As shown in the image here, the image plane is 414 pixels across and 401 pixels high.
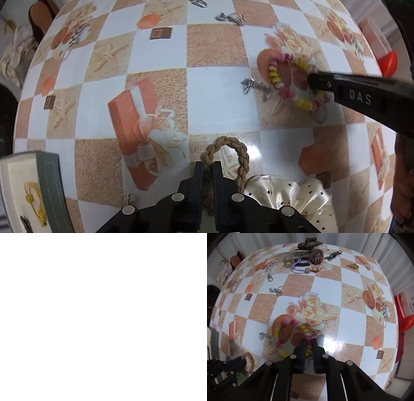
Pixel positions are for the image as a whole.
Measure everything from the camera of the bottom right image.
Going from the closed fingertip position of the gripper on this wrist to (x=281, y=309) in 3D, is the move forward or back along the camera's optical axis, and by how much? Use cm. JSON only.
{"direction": "forward", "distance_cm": 1.8}

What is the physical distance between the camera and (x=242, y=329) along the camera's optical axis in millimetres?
140

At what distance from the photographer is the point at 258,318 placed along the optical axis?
14.4cm

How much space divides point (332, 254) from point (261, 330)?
1.000 feet

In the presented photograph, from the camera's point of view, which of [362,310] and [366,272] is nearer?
[362,310]

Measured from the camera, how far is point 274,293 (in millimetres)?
158

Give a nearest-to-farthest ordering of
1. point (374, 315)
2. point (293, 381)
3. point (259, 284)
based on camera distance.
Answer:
point (293, 381) < point (374, 315) < point (259, 284)

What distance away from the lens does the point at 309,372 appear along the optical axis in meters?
0.118

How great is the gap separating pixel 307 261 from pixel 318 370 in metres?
0.229

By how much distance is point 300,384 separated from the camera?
0.112 meters

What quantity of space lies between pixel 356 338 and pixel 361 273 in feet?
0.655

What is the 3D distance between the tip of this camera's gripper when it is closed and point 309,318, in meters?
0.042

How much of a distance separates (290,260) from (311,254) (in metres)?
0.060

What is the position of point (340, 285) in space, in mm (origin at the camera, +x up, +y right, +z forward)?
(81, 73, 158)

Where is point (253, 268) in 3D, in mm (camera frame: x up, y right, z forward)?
(200, -207, 196)

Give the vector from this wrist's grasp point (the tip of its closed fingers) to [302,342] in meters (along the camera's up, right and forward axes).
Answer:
(0.006, -0.009, -0.019)

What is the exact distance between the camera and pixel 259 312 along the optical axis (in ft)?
0.485

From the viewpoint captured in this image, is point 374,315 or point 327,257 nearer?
point 374,315

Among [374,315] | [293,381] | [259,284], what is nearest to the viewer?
[293,381]

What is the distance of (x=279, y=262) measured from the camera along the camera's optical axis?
190 millimetres

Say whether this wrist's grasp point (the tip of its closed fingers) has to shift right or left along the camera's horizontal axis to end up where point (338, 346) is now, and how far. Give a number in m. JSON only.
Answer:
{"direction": "right", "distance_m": 0.051}

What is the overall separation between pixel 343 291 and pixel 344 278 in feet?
0.147

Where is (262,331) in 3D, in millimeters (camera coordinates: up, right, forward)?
(-21, -89, 138)

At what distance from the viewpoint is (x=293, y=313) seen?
0.145m

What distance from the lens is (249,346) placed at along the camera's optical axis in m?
0.130

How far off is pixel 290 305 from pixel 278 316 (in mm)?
33
